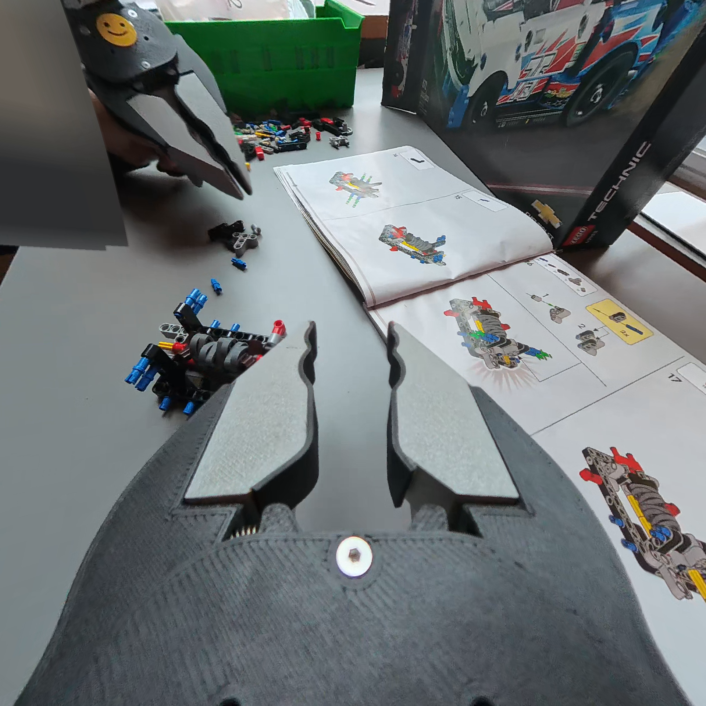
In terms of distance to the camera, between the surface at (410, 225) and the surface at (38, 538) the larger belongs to the surface at (410, 225).
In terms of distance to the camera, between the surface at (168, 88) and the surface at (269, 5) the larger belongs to the surface at (269, 5).
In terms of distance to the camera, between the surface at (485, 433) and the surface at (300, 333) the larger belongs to the surface at (300, 333).
